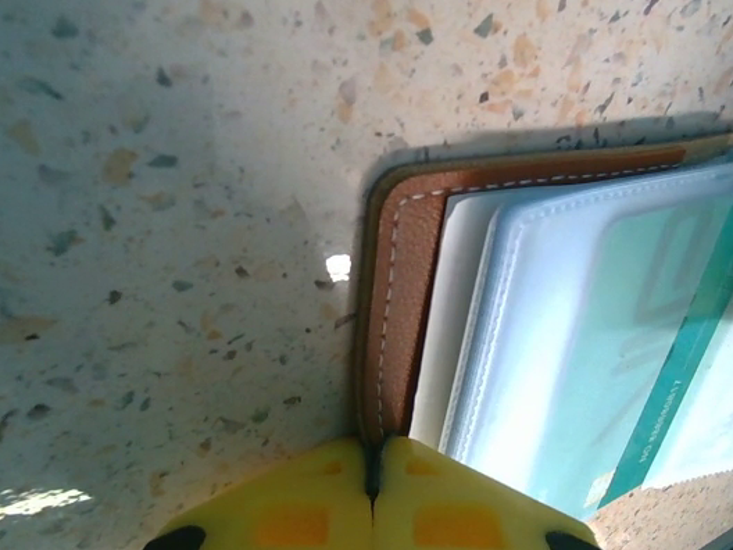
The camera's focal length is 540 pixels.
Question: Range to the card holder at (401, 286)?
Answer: About 7.5 cm.

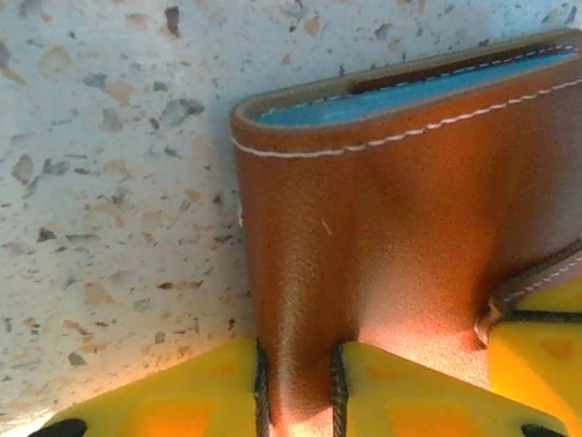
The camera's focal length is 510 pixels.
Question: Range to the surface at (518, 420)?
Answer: About 6.4 cm.

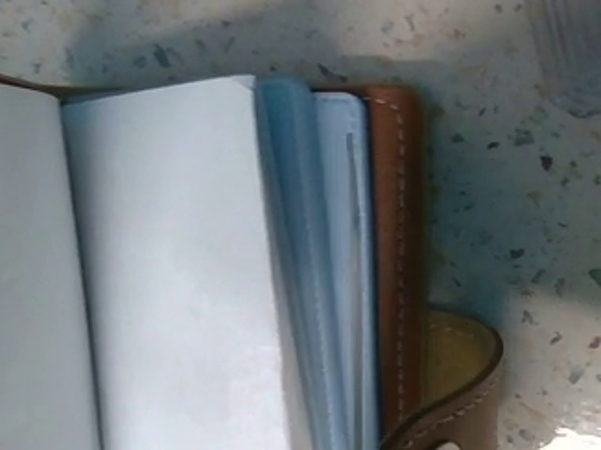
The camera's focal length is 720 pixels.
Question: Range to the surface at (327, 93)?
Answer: About 12.2 cm.

